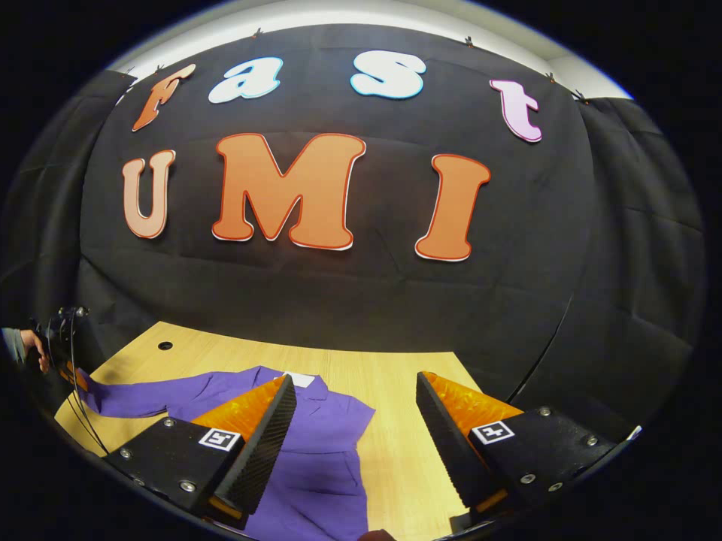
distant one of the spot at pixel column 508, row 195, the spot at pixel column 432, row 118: the spot at pixel column 508, row 195
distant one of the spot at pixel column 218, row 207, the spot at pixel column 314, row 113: the spot at pixel column 218, row 207
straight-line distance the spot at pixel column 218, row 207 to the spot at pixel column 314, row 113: 0.341 m
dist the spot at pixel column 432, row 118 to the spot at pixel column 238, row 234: 0.563 m
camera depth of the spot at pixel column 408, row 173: 0.496 m
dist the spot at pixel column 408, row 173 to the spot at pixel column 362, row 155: 0.112 m
